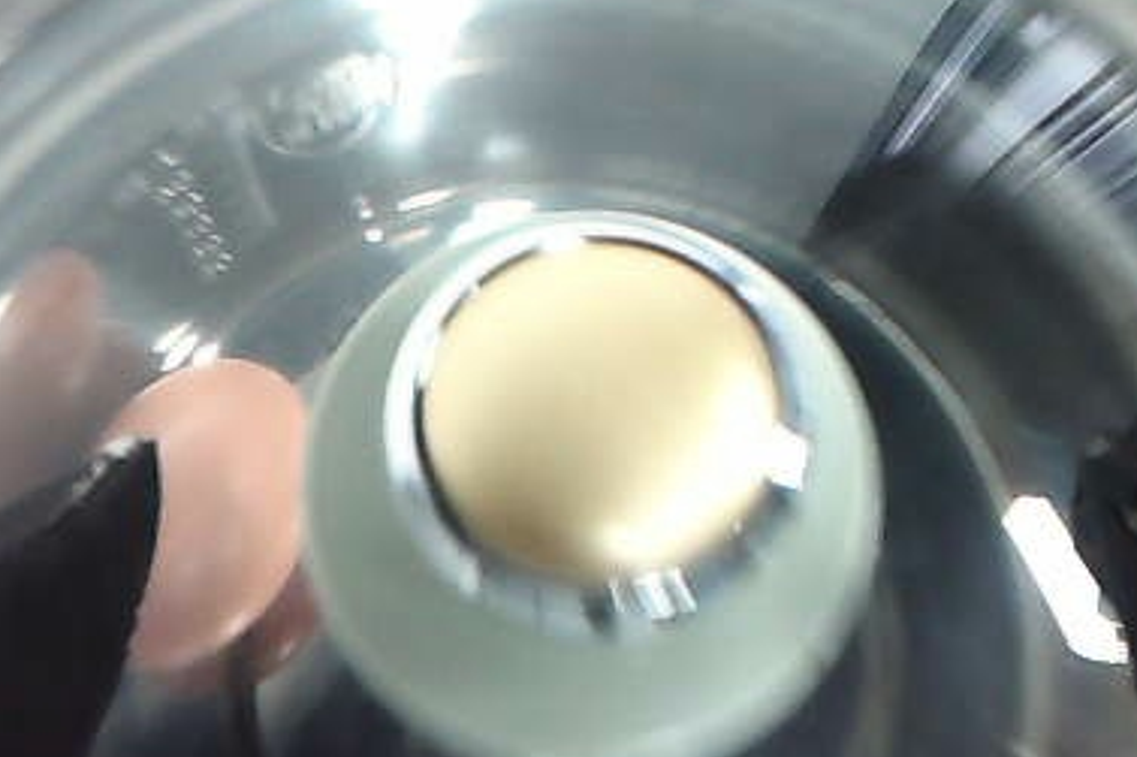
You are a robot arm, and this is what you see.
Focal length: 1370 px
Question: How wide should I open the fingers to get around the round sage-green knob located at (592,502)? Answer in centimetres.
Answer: 4.1

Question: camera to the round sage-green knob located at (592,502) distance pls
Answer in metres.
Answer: 0.153

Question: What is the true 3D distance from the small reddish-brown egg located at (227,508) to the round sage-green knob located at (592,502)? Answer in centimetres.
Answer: 13.4

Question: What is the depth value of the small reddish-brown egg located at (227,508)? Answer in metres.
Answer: 0.263

